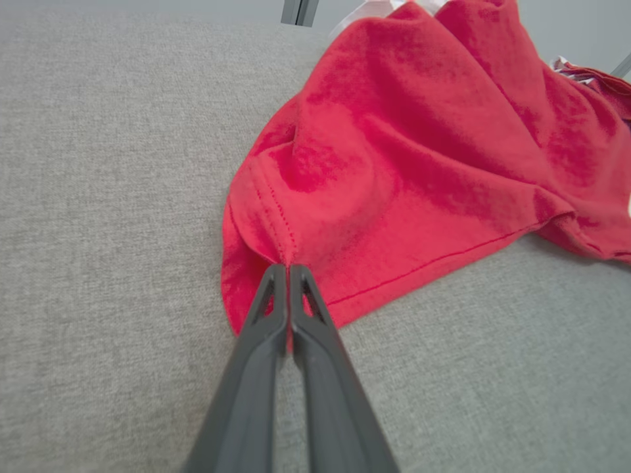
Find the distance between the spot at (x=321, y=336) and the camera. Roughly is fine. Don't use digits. Three inches
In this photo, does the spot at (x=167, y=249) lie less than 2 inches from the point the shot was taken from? No
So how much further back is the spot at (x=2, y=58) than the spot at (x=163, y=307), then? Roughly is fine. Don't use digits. Two inches
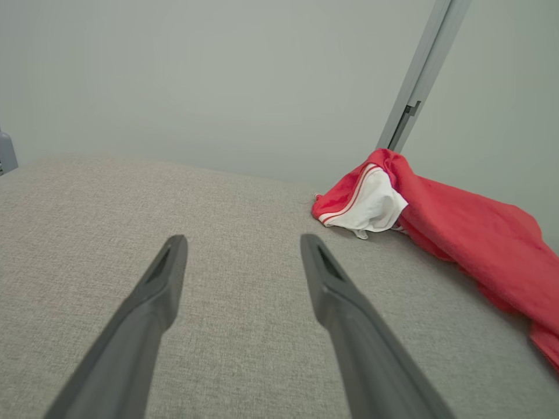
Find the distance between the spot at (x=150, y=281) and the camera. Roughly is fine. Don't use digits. Three inches
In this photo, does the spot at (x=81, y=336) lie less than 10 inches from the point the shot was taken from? Yes
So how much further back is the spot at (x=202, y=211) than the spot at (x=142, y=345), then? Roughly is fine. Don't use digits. Ten inches
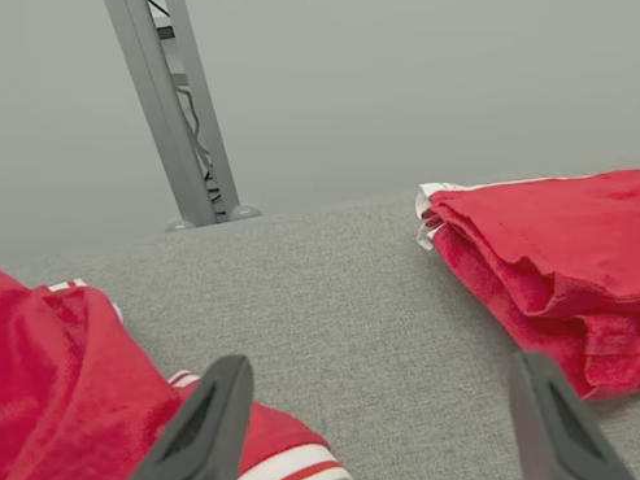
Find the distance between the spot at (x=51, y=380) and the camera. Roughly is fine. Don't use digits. Nine inches
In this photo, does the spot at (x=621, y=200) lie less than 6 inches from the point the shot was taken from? No
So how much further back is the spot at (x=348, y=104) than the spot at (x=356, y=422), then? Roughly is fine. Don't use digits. Seventeen inches
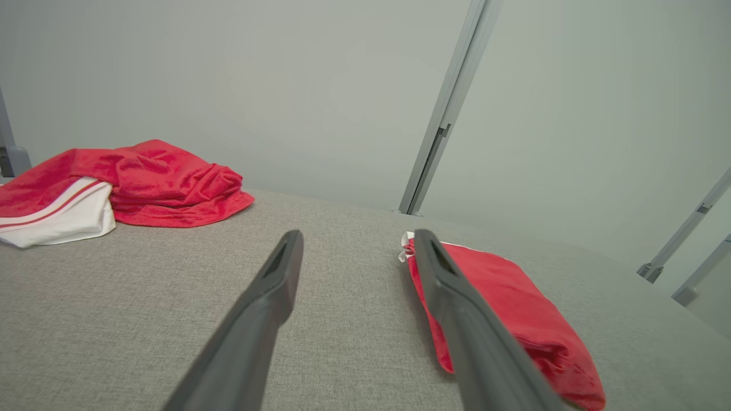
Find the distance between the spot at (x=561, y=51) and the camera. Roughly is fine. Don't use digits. Twenty-six inches
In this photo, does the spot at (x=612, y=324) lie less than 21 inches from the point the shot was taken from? Yes
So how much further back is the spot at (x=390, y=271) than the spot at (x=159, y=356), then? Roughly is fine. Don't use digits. Five inches
